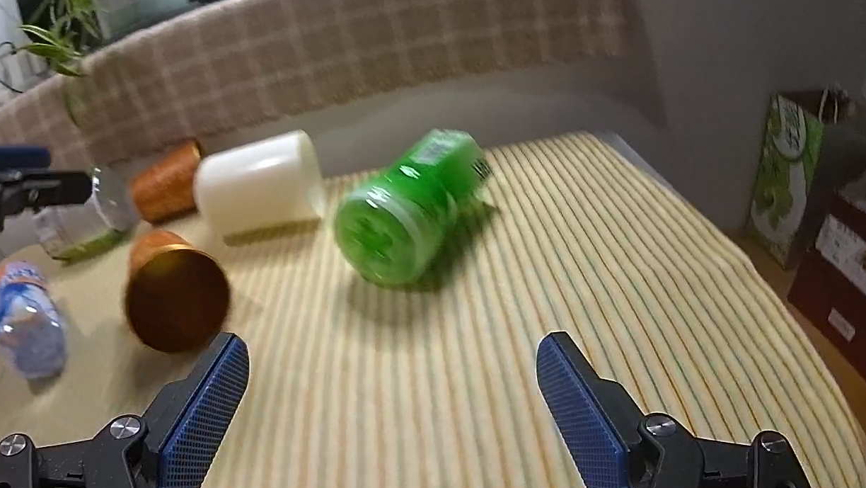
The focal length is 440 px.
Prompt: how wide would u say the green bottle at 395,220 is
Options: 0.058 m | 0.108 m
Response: 0.058 m

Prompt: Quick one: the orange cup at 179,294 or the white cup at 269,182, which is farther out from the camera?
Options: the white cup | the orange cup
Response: the white cup

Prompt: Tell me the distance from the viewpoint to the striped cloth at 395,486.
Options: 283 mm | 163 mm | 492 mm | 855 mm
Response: 163 mm

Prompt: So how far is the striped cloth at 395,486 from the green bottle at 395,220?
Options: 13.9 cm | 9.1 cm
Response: 13.9 cm

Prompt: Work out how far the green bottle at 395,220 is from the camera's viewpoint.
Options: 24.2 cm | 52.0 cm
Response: 24.2 cm

